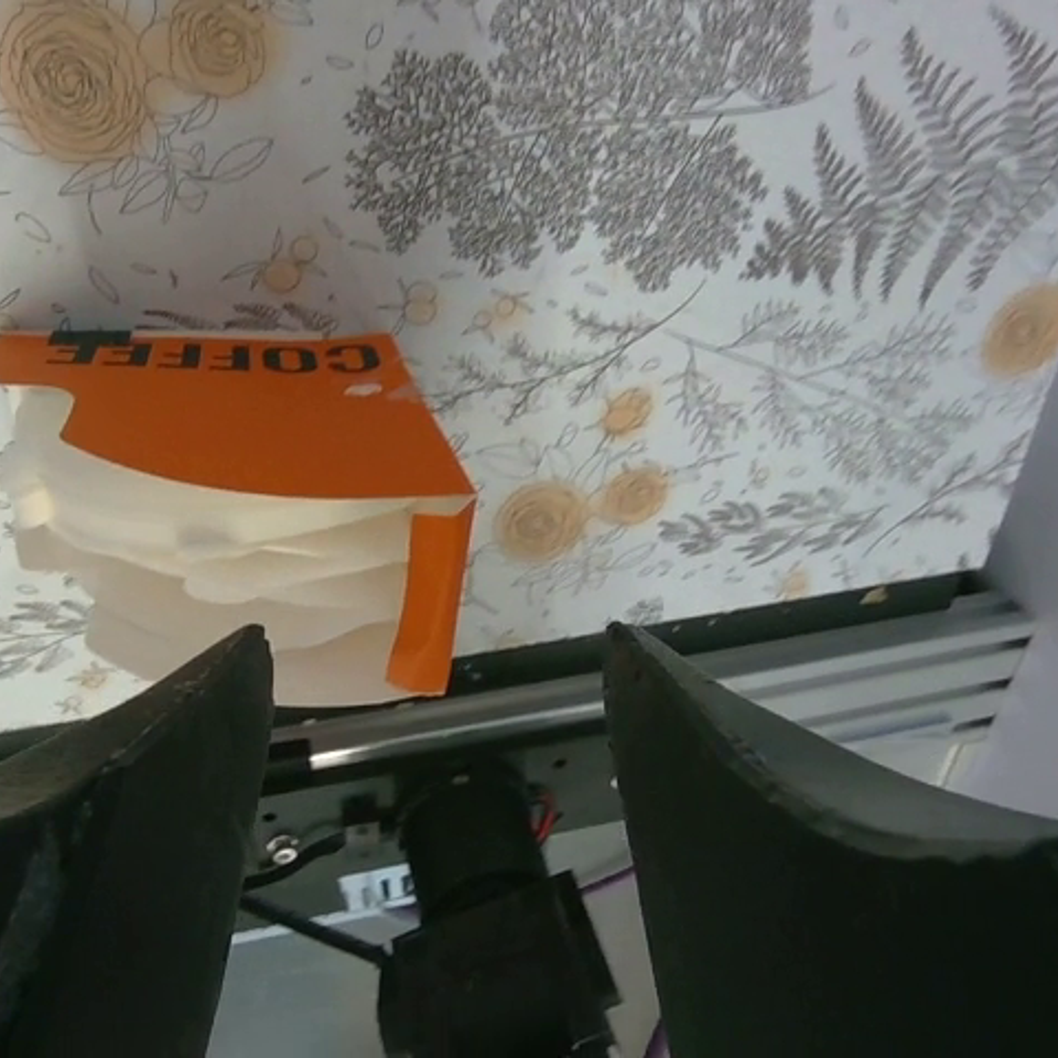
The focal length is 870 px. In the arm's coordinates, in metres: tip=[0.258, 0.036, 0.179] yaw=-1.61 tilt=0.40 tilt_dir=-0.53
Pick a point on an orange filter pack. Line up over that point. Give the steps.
Orange filter pack: at (221, 483)
Going straight down, the gripper lands at: (392, 522)
Gap right in the picture: about -0.036 m
Gap up in the picture: about 0.008 m
Picture right, in the arm's axes = (cos(yaw), sin(yaw)) = (cos(-1.61), sin(-1.61)) = (-0.039, -0.999)
Picture up, in the arm's axes = (-sin(yaw), cos(yaw)) = (0.999, -0.039)
Move = gap right * picture right + gap up * picture up = -0.036 * (-0.039, -0.999) + 0.008 * (0.999, -0.039) = (0.009, 0.036) m
Target = tip + move = (0.258, 0.036) + (0.009, 0.036) = (0.267, 0.072) m
Length of the move = sqrt(0.009^2 + 0.036^2) = 0.037 m
Lined up before moving (within 0.02 m)? 0.037 >= 0.02, so no
